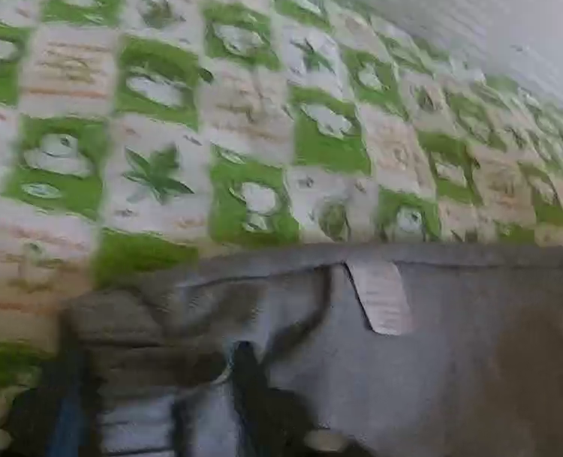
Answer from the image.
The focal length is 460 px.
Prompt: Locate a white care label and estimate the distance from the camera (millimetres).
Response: <383, 298>, 184mm

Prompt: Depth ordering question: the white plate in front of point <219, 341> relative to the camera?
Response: I can't see the white plate here.

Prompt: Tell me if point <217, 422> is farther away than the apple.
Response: I can't tell, because I don't see any apple.

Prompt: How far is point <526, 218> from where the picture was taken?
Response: 254mm

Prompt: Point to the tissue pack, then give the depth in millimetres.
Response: No tissue pack in view, so I can't say.

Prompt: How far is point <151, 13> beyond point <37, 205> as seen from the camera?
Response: 56mm

